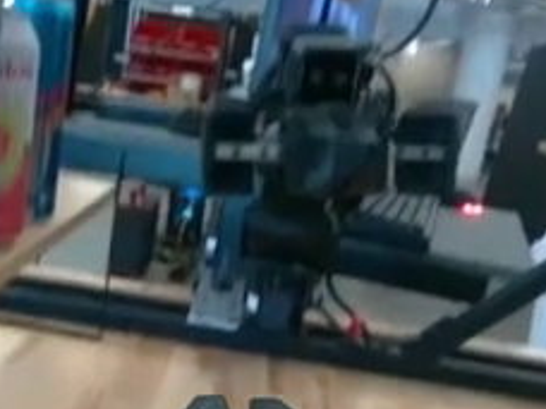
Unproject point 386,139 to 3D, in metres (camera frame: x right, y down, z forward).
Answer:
(0.080, -0.045, 0.586)

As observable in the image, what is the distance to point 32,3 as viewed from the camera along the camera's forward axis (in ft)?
1.44

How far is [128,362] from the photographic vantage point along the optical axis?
0.66m

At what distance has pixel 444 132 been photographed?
1.941ft

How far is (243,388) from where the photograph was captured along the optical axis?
25.44 inches

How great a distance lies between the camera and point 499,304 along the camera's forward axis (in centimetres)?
72.9

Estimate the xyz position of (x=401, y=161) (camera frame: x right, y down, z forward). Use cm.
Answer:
(9.2, -3.0, 59.7)

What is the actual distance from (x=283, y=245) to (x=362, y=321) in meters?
0.17

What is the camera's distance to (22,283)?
2.502 ft

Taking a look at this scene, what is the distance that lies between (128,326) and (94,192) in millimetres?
173

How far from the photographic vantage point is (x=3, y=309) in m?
0.73

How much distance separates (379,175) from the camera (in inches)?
23.03

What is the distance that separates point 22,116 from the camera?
39.0cm

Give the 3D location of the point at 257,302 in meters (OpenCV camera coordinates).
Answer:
(-0.017, 0.096, 0.750)

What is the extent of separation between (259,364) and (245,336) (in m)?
0.04
